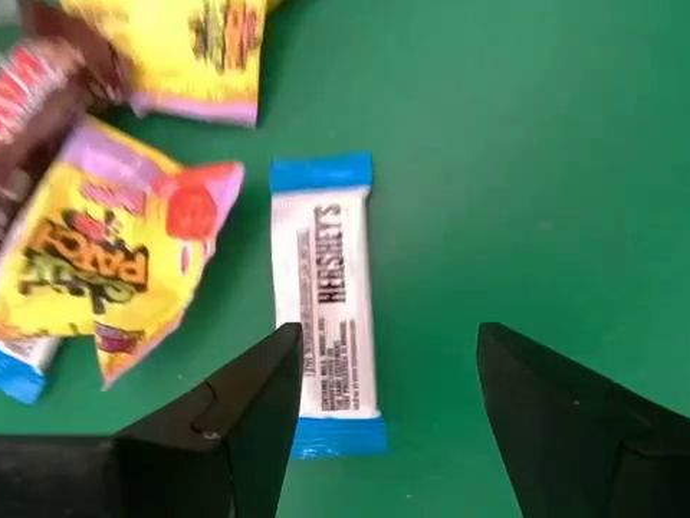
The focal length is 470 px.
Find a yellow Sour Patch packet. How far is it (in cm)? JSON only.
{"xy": [107, 251], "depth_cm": 14.3}
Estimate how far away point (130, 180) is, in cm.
14.7
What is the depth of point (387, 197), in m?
0.154
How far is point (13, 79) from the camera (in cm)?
15.3
